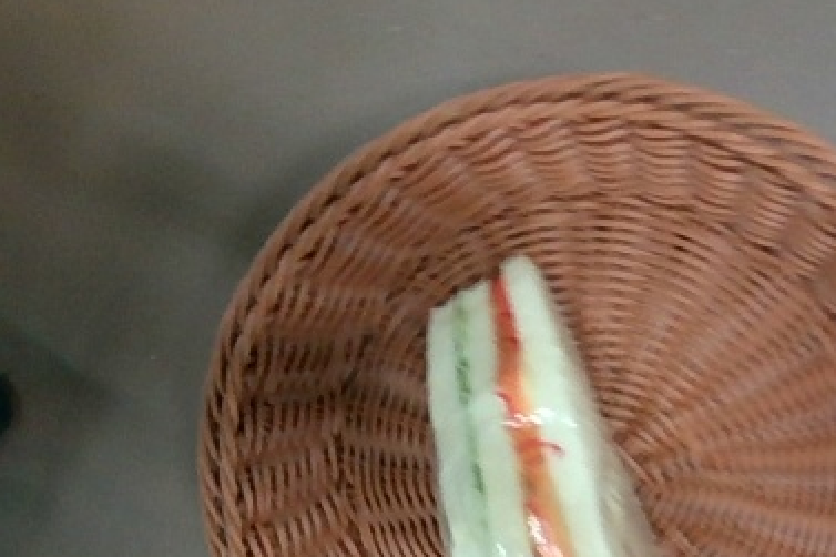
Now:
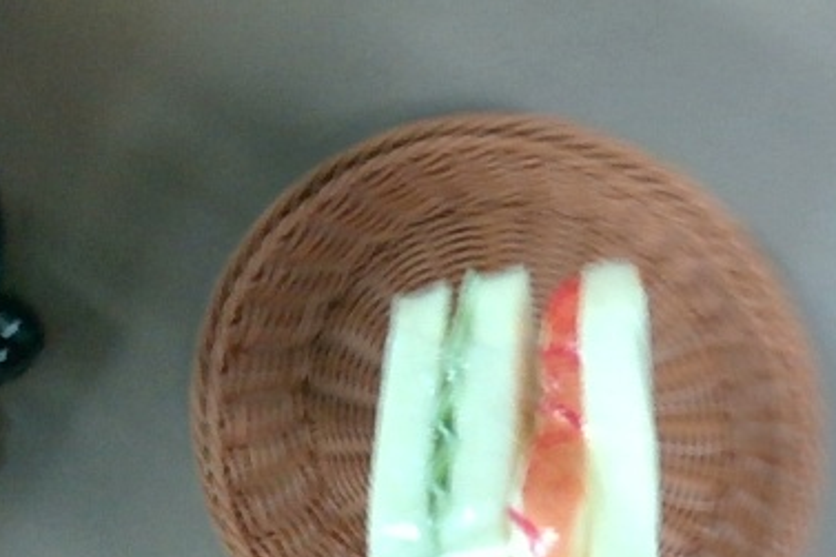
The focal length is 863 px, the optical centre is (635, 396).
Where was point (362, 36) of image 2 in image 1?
[384, 7]
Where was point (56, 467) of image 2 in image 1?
out of view
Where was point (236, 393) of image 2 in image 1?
[256, 457]
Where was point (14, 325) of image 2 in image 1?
out of view
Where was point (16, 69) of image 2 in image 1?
out of view
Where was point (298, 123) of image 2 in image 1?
[310, 119]
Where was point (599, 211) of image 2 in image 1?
[700, 192]
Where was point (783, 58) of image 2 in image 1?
out of view
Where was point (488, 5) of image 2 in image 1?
out of view
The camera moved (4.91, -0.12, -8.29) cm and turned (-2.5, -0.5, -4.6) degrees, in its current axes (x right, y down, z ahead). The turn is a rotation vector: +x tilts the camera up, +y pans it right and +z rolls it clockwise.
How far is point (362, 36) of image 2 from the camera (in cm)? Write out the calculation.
In image 1: (384, 7)
Lens distortion: small
Corrected for the turn = (384, 7) rotated by (2.5, 0.5, 4.6) degrees = (421, -57)
Shift in y = -57 - 36 = -93 px
Pixels from centre = -57 - 396 = -453 px
Depth = (focal length × move down - pixels from centre × move ahead) / shift = (863 × (-0.12) - (-453) × (-8.29)) / (-93) = (-103.56 - 3755.37) / (-93) = -3858.93 / (-93) = 41.5 cm
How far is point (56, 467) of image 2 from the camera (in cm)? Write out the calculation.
In image 1: out of view, so can't triangulate
Depth by eye ≈ 47.6 cm
